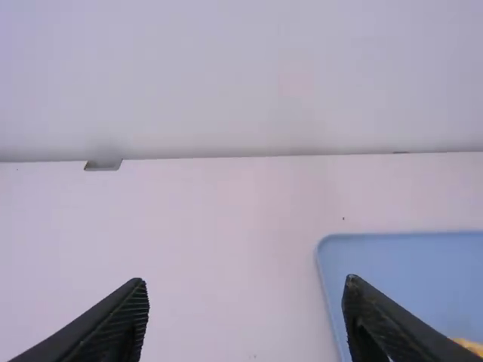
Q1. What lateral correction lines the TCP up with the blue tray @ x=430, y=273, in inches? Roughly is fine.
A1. Right: 9in.

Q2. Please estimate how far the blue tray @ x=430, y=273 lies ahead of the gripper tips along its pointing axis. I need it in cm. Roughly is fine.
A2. Approximately 22cm.

